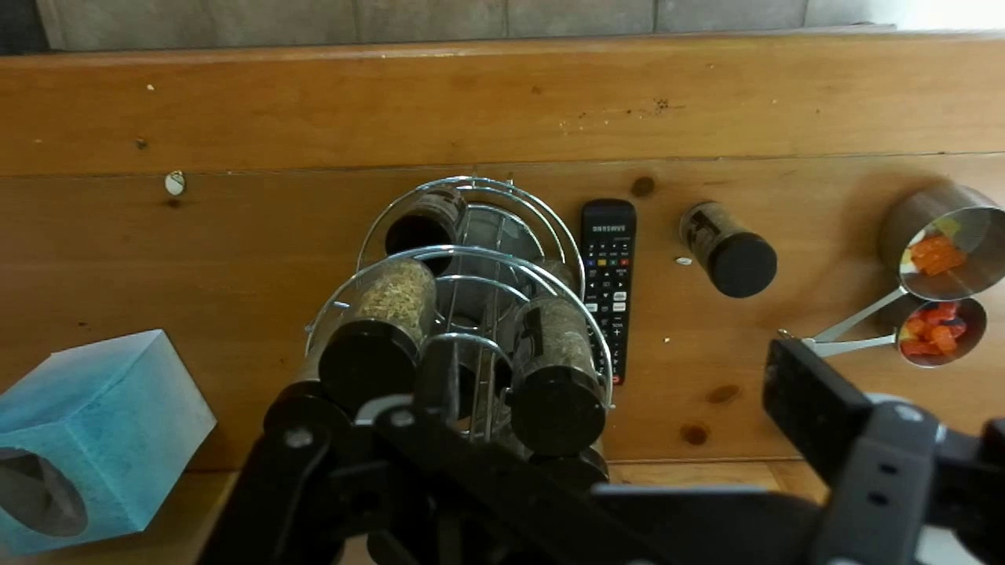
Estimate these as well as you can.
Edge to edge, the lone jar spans 1.5 inches.
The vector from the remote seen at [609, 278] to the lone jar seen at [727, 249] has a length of 4.1 inches.
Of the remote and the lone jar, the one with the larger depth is the remote.
